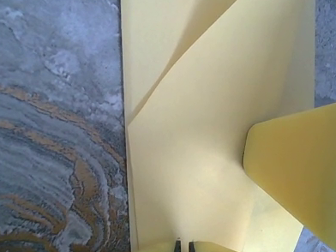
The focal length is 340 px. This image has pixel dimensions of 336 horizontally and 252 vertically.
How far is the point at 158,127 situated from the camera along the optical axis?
90 mm

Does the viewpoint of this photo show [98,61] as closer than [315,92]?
Yes

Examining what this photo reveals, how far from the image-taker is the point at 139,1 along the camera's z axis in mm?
85

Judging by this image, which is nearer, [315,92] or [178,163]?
[178,163]

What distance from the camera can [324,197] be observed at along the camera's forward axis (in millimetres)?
70

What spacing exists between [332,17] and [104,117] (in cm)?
11.8

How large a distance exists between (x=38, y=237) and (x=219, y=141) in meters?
0.057

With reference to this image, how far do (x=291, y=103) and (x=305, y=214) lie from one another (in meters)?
0.063

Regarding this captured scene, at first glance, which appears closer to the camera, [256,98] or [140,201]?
[140,201]

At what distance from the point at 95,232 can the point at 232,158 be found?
0.160ft

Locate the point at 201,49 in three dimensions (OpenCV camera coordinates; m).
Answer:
(0.010, -0.022, 0.098)

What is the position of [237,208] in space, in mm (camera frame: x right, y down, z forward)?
(23, 27, 111)

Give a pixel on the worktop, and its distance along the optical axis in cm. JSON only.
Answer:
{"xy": [5, 98], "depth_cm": 6.8}

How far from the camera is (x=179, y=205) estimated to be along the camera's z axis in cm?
9.6

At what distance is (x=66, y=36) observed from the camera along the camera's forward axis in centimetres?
7.4

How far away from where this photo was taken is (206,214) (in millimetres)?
102

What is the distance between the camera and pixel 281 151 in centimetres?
8.6

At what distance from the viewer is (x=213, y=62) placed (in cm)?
10.1
